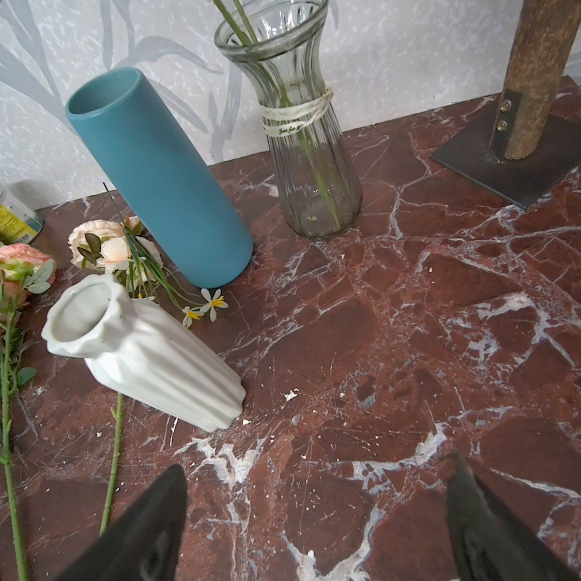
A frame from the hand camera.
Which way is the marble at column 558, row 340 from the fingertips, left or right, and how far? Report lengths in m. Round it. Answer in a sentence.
The left/right gap between the gripper fingers and the marble at column 558, row 340 measures 0.22 m to the right.
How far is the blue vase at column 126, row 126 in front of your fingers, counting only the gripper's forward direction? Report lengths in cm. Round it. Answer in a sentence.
Only counting the approach direction, the blue vase at column 126, row 126 is forward of the fingertip plane by 23 cm.
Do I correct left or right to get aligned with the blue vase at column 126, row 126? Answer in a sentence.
The blue vase at column 126, row 126 is positioned to the gripper's left.
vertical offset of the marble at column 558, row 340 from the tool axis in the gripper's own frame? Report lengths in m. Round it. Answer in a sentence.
In the end effector's frame, the vertical correction needed to align with the marble at column 558, row 340 is 0.08 m down.
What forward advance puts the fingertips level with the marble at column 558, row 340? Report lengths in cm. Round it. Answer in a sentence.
To be level with the marble at column 558, row 340, the gripper must still advance 19 cm.
